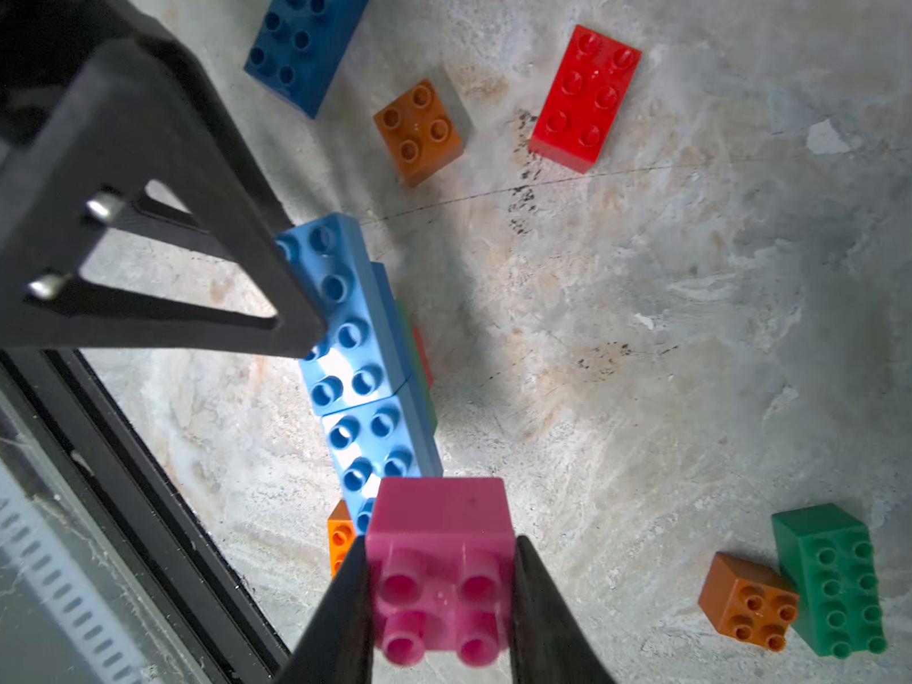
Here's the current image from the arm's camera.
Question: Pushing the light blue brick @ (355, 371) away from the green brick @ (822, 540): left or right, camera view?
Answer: left

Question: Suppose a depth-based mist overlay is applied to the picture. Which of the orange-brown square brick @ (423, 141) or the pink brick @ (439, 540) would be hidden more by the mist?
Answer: the orange-brown square brick

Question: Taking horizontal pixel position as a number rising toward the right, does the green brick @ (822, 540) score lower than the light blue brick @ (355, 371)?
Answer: no

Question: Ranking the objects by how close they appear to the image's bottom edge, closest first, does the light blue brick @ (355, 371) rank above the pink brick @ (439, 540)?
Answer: no

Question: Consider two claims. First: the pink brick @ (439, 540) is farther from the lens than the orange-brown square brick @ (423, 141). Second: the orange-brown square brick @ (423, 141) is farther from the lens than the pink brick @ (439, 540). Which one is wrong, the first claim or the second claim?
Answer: the first claim

